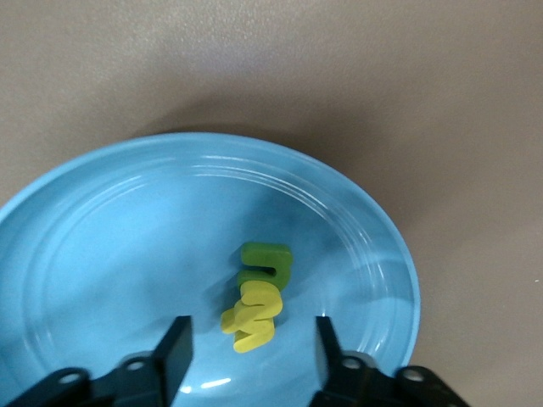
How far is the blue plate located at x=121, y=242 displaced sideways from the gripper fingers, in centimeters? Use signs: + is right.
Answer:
-5.7
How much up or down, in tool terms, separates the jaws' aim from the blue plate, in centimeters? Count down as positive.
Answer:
-4.8
